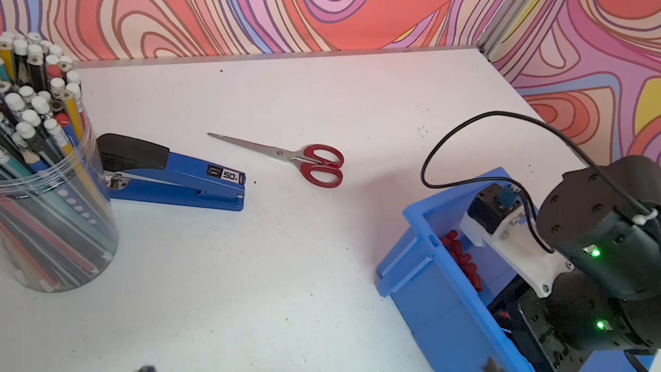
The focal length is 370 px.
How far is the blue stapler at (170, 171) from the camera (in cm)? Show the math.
Physical span ≈ 5.3 cm
Edges: (167, 203), (172, 152)
Apparent span = √((172 - 167)² + (203 - 152)²) = 51 px
Distance = focal length × physical span / apparent span = 370 × 5.3 / 51 = 38.5 cm
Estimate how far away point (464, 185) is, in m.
0.39
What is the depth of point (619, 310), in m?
0.26
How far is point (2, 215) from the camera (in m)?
0.23
